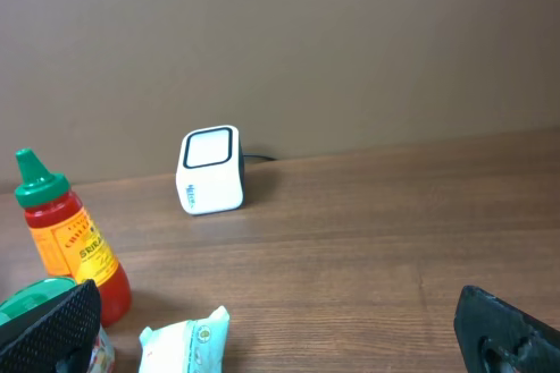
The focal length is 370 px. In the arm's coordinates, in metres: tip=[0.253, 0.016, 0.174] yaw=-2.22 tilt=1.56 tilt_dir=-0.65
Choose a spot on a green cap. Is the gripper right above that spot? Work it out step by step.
Green cap: pixel (46, 185)
Where the gripper would land: below the picture
Gap right in the picture ≈ -0.202 m
Gap up in the picture ≈ 0.197 m
Picture right, in the arm's axes = (cos(yaw), sin(yaw)) = (cos(-2.22), sin(-2.22)) = (-0.605, -0.797)
Picture up, in the arm's axes = (-sin(yaw), cos(yaw)) = (0.797, -0.605)
Move = gap right · picture right + gap up · picture up = -0.202 · (-0.605, -0.797) + 0.197 · (0.797, -0.605) = (0.279, 0.042) m
Target = tip + move = (0.253, 0.016) + (0.279, 0.042) = (0.532, 0.058) m
Distance to move = √(0.279² + 0.042²) = 0.282 m
Lined up (within 0.02 m)? 0.282 ≥ 0.02, so no
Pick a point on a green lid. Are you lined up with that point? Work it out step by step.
Green lid: pixel (50, 287)
Where the gripper would land: below the picture
Gap right in the picture ≈ -0.203 m
Gap up in the picture ≈ 0.151 m
Picture right, in the arm's axes = (cos(yaw), sin(yaw)) = (cos(-2.22), sin(-2.22)) = (-0.605, -0.797)
Picture up, in the arm's axes = (-sin(yaw), cos(yaw)) = (0.797, -0.605)
Move = gap right · picture right + gap up · picture up = -0.203 · (-0.605, -0.797) + 0.151 · (0.797, -0.605) = (0.243, 0.070) m
Target = tip + move = (0.253, 0.016) + (0.243, 0.070) = (0.496, 0.086) m
Distance to move = √(0.243² + 0.070²) = 0.253 m
Lined up (within 0.02 m)? 0.253 ≥ 0.02, so no
